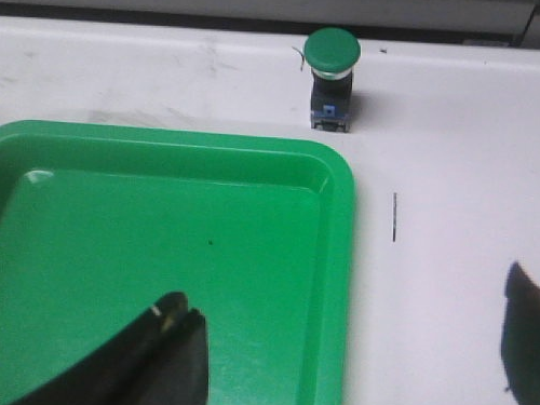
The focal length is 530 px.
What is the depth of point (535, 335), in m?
0.097
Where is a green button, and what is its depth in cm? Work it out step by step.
Location: (333, 49)
Edges: (304, 50), (360, 50)
Span in the image = 360 − 304 = 56 px
Actual span ≈ 3.7 cm
Distance from the camera = focal length × actual span / span in the image = 530 × 3.7 / 56 = 35.0 cm
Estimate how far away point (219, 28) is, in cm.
46.5
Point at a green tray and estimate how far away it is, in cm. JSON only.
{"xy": [119, 216], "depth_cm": 36.7}
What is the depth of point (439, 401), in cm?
31.4
